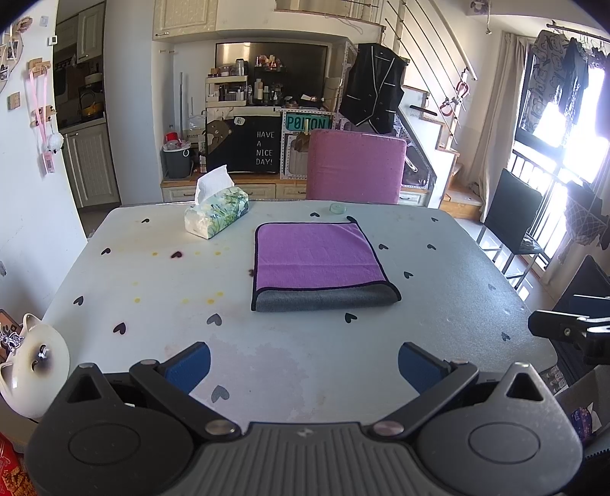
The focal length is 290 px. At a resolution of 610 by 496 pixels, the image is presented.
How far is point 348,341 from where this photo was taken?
49.9 cm

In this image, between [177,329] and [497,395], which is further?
[177,329]

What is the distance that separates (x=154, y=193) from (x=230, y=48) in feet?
4.75

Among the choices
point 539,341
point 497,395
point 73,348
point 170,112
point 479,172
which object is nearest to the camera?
point 497,395

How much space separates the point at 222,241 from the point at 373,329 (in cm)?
42.6

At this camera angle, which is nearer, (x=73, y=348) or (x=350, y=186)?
(x=73, y=348)

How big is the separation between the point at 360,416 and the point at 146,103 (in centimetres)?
236.4

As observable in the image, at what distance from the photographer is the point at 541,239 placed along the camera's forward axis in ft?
6.79

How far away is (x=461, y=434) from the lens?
0.05 meters

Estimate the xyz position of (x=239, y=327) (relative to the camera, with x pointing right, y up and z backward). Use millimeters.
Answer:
(-117, -89, -501)

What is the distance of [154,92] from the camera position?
64.60 inches

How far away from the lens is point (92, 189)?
201.2cm

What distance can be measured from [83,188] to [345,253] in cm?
263.1

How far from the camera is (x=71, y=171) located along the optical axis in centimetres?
182.0

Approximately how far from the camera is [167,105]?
1.93 meters

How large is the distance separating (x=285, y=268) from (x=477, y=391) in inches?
22.02

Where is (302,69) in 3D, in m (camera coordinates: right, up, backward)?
(-0.010, 1.829, -2.009)

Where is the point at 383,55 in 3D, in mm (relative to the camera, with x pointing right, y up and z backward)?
(589, 1645, -1560)

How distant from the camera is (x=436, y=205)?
2.57 m

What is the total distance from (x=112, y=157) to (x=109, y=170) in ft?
0.43

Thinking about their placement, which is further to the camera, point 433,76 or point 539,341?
point 433,76

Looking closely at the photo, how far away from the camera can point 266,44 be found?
5.902ft

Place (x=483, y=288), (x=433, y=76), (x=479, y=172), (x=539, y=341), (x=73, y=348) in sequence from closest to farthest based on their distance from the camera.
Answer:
(x=73, y=348), (x=539, y=341), (x=483, y=288), (x=433, y=76), (x=479, y=172)
